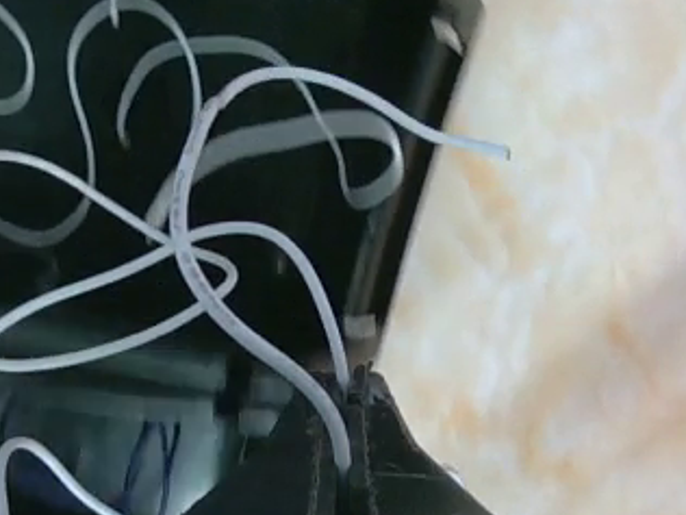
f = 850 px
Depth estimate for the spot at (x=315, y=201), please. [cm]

It's roughly 28.4 cm from the lens.

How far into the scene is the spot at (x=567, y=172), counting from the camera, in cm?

Somewhere near 31.7 cm.

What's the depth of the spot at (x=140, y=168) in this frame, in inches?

10.6 in from the camera.

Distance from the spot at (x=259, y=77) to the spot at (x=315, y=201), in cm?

Just about 4.4 cm.

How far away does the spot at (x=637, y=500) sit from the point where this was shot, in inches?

The camera is 14.2 in from the spot at (x=637, y=500).

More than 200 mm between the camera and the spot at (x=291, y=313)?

yes

